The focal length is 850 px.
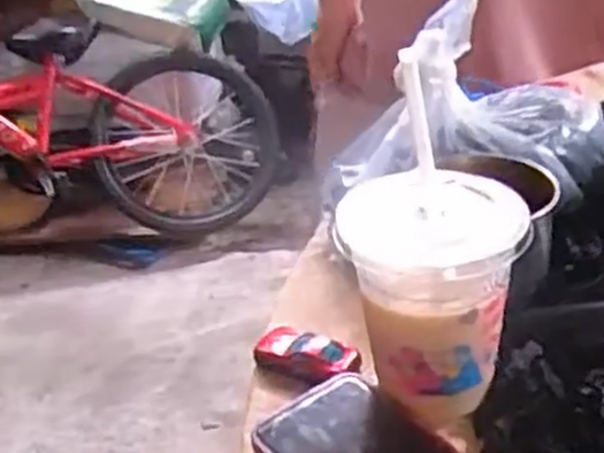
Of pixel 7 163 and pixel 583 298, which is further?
pixel 7 163

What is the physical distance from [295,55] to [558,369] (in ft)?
6.650

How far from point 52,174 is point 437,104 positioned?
1.453 meters

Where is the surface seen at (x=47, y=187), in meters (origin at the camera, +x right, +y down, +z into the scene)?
(-0.568, -0.086, 1.910)

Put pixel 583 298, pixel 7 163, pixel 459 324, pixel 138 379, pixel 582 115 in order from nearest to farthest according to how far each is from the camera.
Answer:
pixel 459 324 < pixel 583 298 < pixel 582 115 < pixel 138 379 < pixel 7 163

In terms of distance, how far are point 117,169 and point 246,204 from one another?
32.9cm

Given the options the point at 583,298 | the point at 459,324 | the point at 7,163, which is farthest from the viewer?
the point at 7,163

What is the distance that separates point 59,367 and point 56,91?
65.4 centimetres

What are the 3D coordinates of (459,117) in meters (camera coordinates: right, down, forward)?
(0.110, -0.076, 0.589)

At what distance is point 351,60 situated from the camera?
3.423 feet

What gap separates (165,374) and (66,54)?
29.86 inches

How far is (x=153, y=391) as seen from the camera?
1623mm

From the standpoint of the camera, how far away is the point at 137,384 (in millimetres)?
1634

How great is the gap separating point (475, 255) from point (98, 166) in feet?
5.267

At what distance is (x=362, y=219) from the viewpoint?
1.421 feet

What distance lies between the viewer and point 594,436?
41.2 centimetres

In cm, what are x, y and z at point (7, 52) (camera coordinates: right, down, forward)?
(-67.2, -39.8, 195.4)

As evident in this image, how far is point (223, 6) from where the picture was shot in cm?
211.7

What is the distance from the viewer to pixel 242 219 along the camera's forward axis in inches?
82.49

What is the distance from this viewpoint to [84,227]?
1988mm

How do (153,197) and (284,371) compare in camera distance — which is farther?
(153,197)

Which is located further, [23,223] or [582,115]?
[23,223]

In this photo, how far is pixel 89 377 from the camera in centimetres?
164.5
